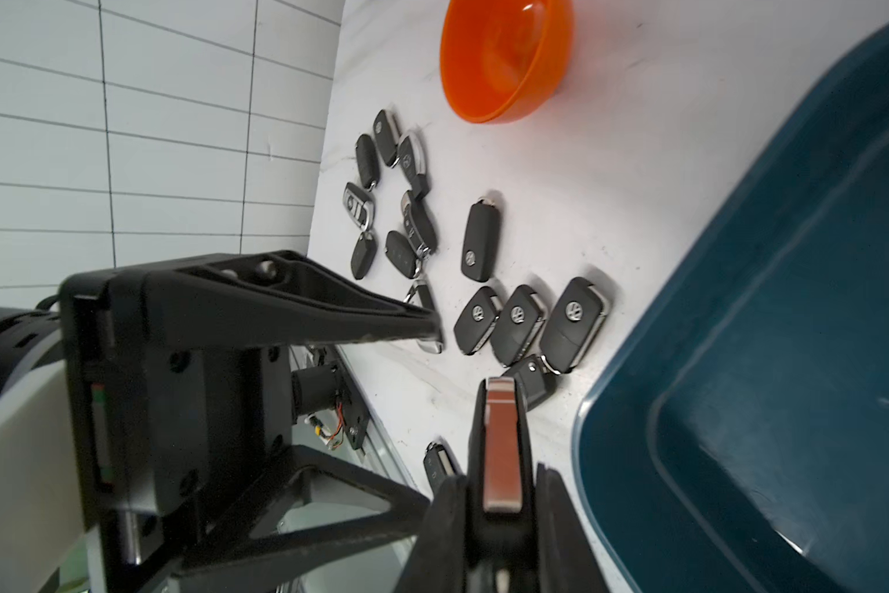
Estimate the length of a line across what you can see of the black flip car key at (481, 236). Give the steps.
Real size ≈ 6.6 cm
Edge pixels: (474, 279), (487, 200)
Size in the image = √((487 - 474)² + (279 - 200)²) = 80 px
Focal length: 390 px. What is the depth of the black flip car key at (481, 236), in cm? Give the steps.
Depth = focal length × real size / size in the image = 390 × 6.6 / 80 = 32.2 cm
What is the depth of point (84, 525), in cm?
12.1
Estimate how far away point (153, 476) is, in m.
0.117
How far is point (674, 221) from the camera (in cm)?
23.4
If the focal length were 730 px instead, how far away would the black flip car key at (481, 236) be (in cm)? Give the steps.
Depth = focal length × real size / size in the image = 730 × 6.6 / 80 = 60.2 cm
